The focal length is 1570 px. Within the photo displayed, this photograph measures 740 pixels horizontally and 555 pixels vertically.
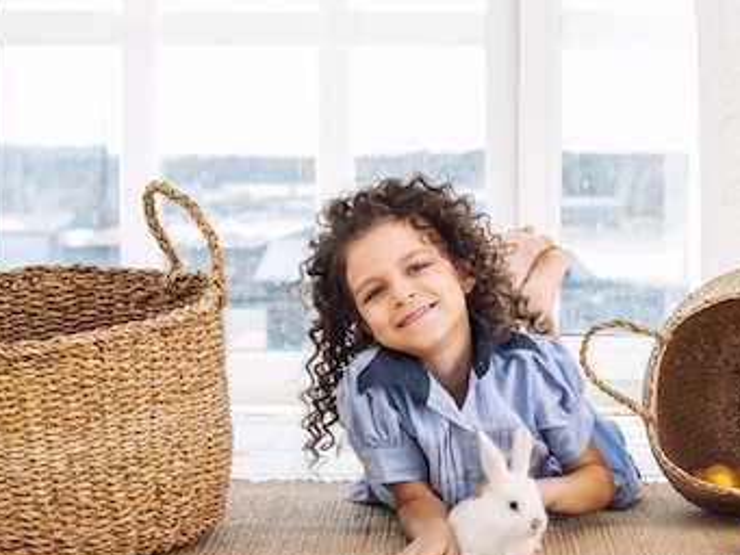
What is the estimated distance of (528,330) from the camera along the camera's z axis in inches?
93.7

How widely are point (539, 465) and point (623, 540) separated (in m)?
0.21

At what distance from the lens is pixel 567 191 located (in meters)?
3.59

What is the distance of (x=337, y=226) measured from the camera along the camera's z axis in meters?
2.19

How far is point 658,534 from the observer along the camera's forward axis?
2.16 metres

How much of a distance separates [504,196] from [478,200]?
7 centimetres

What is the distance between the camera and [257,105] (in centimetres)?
361

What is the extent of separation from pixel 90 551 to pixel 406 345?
499 mm

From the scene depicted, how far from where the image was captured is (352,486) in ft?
8.13

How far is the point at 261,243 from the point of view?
12.0ft

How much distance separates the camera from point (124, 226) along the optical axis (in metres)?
3.59

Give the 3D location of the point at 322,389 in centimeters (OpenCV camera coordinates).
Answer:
(-7, 17, 234)

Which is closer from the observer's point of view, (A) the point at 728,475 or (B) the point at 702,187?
(A) the point at 728,475

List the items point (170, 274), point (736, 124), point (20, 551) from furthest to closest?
point (736, 124) → point (170, 274) → point (20, 551)

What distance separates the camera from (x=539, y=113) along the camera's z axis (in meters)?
3.52

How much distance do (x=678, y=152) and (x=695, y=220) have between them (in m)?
0.17

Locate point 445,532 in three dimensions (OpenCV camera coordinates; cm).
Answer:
(10, 32, 198)

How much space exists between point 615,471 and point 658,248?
134 cm

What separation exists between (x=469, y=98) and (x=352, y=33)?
305 millimetres

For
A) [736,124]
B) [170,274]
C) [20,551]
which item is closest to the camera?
[20,551]

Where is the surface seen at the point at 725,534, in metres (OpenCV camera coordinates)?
(0.49, 0.35, 2.15)

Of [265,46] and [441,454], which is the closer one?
[441,454]
